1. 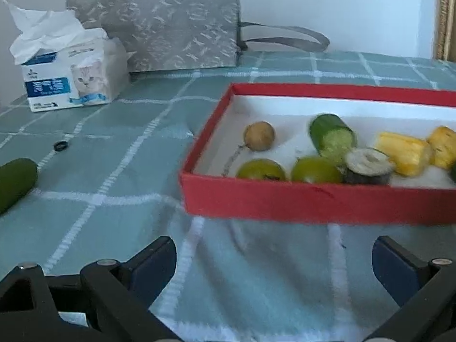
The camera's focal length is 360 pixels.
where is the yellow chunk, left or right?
right
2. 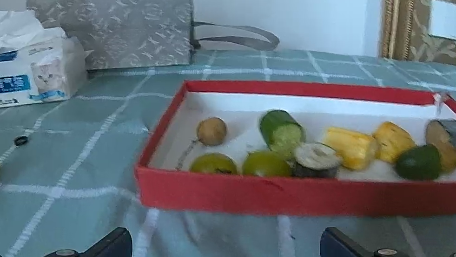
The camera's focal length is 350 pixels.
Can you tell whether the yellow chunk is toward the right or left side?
right
